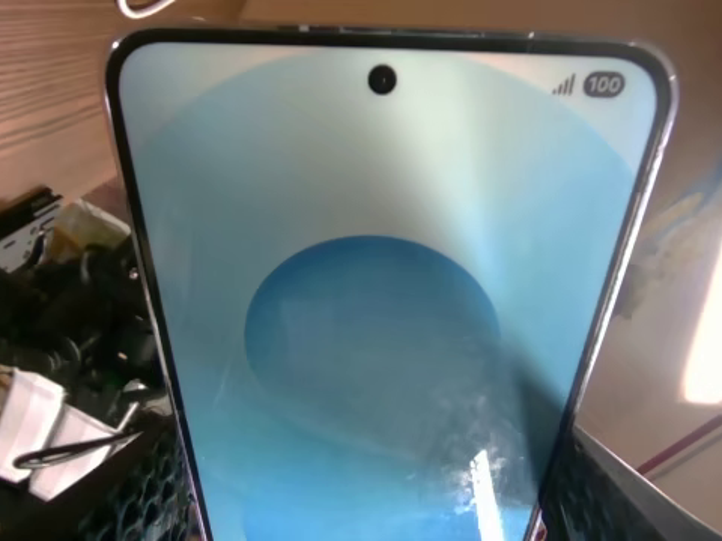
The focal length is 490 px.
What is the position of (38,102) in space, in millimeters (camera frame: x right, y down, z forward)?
(-292, -152, 442)

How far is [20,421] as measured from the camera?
1.656ft

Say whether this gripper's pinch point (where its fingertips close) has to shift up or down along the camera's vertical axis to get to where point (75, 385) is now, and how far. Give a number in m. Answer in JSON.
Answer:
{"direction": "down", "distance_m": 0.073}

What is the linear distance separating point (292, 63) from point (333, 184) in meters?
0.02

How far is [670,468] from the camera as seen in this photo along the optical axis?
2094 millimetres

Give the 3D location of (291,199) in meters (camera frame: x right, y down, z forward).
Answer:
(-0.010, -0.010, 0.069)

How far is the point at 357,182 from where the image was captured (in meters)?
0.07

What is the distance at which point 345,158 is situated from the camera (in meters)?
0.07

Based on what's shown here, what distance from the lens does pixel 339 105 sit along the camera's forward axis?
0.06 meters

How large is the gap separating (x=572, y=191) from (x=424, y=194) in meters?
0.02

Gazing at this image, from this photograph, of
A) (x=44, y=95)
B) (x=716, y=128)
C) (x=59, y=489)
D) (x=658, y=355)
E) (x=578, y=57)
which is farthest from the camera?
(x=658, y=355)

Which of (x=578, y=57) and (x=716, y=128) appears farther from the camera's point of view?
(x=716, y=128)

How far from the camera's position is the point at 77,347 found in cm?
43.6

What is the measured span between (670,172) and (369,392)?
92.2 centimetres

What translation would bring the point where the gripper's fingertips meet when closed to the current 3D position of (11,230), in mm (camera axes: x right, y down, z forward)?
(-354, -74, 399)

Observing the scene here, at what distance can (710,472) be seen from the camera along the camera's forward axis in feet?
6.49

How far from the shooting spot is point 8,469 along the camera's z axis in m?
0.54

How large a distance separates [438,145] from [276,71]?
0.02 metres

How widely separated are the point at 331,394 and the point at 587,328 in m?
0.04

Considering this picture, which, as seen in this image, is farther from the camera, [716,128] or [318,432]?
[716,128]

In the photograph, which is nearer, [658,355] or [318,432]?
[318,432]

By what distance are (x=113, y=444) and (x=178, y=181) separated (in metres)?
0.54

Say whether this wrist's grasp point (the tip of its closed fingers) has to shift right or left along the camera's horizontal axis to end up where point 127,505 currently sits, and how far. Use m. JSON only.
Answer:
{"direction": "left", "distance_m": 0.033}

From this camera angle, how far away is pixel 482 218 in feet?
0.22

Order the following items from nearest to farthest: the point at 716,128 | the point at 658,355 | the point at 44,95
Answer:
1. the point at 44,95
2. the point at 716,128
3. the point at 658,355

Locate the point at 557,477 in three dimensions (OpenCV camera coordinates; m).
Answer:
(0.034, 0.035, 0.082)

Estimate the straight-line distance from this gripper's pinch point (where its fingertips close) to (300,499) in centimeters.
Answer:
1.7
